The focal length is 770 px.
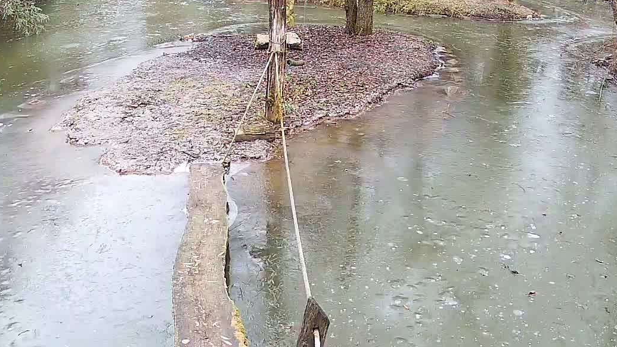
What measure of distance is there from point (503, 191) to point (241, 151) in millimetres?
3215

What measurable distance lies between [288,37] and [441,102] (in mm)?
3349

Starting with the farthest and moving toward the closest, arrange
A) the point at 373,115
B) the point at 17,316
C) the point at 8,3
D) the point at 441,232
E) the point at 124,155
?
the point at 8,3
the point at 373,115
the point at 124,155
the point at 441,232
the point at 17,316

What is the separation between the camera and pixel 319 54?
15072 mm

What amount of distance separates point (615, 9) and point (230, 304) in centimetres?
1224

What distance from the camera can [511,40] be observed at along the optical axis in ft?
57.3

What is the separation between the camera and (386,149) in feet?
32.8

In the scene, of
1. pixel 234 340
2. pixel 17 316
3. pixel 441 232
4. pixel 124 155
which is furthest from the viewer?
pixel 124 155

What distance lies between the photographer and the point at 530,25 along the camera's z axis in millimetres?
19486

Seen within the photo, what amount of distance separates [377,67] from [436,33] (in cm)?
445

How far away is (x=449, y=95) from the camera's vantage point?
12.9 m

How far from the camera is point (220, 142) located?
32.4 ft

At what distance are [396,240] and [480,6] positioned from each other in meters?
14.5

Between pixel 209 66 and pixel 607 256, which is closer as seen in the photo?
pixel 607 256

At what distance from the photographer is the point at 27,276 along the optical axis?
22.2 feet

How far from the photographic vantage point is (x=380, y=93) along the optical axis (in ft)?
41.2

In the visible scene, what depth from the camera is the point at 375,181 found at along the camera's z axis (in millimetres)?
8901

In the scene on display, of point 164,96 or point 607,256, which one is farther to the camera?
point 164,96

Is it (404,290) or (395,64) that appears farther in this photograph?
(395,64)

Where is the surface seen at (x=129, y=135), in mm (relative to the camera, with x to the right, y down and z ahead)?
(-2373, -502, 10308)

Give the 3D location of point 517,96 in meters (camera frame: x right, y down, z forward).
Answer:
(3.45, -1.27, 12.95)

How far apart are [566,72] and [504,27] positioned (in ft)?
15.3

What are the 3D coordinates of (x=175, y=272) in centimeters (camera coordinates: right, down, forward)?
(-101, 75, 583)
